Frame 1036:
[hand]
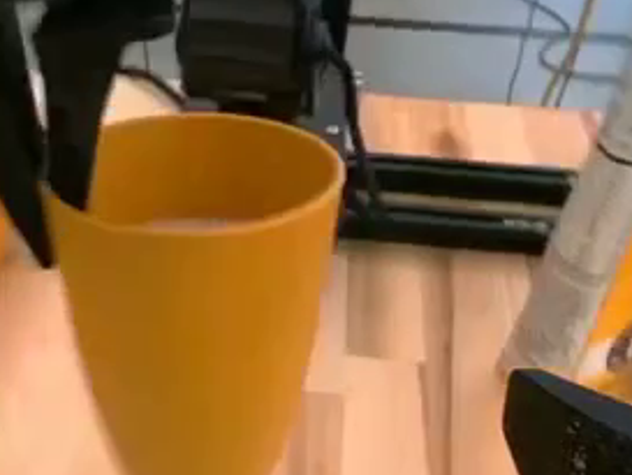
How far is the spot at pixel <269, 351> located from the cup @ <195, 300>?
around 1.1 inches
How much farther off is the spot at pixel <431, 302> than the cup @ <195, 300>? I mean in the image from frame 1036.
around 12.4 inches
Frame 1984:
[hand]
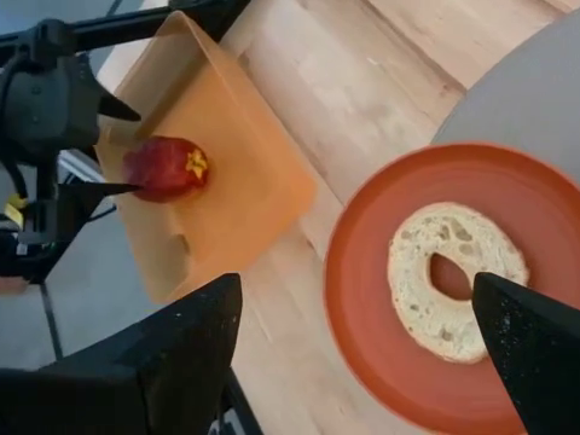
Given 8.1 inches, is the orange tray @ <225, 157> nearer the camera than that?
no
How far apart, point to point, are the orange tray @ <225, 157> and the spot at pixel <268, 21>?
around 6.2 inches
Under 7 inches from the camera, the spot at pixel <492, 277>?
yes
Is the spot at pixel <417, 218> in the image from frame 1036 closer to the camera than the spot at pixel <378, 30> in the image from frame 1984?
no
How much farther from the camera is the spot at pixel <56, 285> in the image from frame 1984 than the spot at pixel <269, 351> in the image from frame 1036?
85.6 inches
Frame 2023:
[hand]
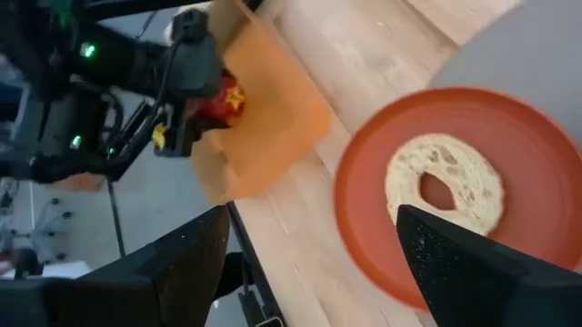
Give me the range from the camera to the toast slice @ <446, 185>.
around 10.3 inches
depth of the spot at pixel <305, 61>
around 15.7 inches
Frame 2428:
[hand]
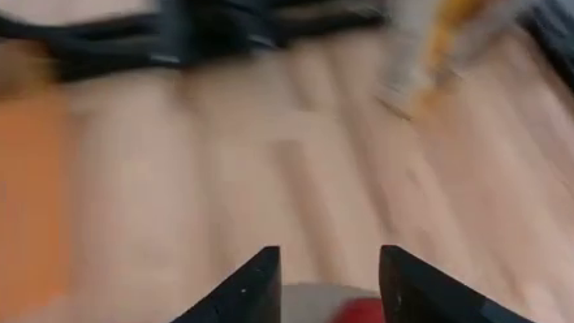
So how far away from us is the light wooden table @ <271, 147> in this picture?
around 16.6 inches
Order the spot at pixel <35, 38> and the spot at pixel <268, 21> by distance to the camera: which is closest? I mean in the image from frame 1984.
the spot at pixel <35, 38>
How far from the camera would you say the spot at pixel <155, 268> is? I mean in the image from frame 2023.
around 2.4 inches
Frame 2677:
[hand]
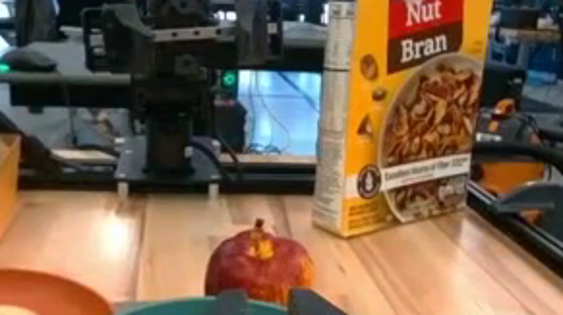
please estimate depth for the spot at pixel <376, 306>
around 20.3 inches
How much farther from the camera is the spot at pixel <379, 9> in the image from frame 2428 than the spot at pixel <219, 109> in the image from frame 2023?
4.0 inches
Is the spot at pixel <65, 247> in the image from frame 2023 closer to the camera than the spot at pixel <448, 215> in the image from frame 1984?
no
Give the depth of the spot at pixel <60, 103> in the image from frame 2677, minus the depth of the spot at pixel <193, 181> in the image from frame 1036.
37.3 inches
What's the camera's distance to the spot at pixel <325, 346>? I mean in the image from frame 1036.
around 17.9 inches
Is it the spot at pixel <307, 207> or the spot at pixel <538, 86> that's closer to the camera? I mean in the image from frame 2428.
the spot at pixel <307, 207>
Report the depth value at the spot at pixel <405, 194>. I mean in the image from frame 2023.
around 10.8 inches
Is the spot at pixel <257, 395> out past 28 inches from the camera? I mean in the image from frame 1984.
no
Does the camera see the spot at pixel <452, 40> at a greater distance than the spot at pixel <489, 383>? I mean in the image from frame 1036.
yes
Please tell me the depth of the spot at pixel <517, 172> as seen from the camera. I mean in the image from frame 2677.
around 116.0 inches
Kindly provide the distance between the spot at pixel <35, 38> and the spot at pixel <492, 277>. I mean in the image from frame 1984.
around 13.8 inches
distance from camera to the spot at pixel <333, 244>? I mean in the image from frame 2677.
around 25.0 inches
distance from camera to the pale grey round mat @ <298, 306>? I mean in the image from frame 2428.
around 13.2 inches
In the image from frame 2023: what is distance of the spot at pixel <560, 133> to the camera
around 8.4 inches
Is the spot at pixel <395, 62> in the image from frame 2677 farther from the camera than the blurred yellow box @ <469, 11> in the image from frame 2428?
yes
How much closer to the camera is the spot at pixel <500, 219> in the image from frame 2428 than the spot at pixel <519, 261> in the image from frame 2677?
10.1 inches
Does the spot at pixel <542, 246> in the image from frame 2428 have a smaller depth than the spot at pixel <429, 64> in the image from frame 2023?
no
